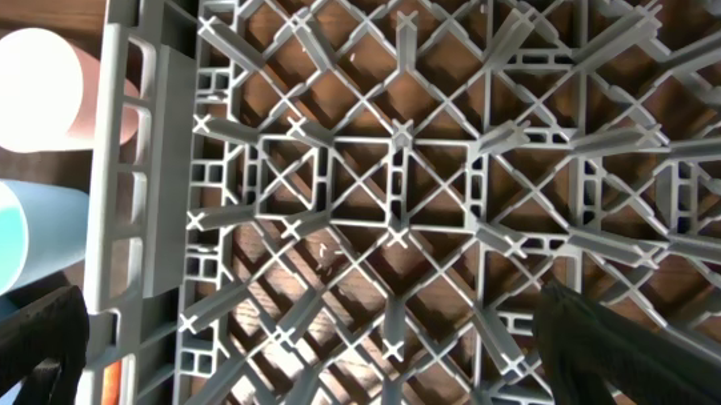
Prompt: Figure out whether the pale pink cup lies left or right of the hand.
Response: Left.

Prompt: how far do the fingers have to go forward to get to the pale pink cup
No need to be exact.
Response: 0.19m.

